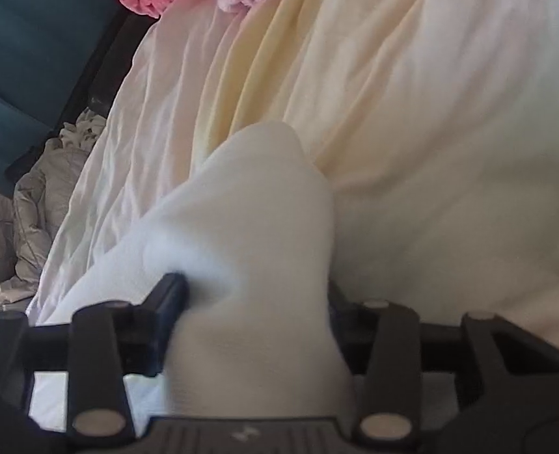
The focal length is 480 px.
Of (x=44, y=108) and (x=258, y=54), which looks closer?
(x=258, y=54)

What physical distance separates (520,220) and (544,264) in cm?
1.7

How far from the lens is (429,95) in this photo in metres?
0.184

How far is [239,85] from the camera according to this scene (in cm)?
32.5

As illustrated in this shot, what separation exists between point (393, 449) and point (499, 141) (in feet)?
0.397

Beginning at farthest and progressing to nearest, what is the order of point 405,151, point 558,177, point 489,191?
point 405,151 → point 489,191 → point 558,177

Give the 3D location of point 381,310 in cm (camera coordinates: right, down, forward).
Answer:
(2.1, 1.7, 9.7)

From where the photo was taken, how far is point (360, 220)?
191mm

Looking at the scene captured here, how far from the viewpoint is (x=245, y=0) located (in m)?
0.409

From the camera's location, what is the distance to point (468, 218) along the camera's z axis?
0.149 meters

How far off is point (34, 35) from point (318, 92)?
1621 millimetres

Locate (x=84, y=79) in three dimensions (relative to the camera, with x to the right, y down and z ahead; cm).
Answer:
(-68.7, -51.4, 156.3)

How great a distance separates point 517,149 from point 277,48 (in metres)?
0.213

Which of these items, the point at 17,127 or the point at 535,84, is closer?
the point at 535,84

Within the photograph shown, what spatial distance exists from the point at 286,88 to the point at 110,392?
0.249 metres

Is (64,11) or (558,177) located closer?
(558,177)

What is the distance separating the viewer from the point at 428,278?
0.152 metres

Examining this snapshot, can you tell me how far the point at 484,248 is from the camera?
0.455 ft

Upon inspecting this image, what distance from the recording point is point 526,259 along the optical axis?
0.125 meters

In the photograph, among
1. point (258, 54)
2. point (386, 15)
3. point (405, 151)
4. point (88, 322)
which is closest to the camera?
point (88, 322)

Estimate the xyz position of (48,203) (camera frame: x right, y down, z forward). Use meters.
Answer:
(-0.549, -0.045, 1.069)

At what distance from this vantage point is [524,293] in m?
0.122
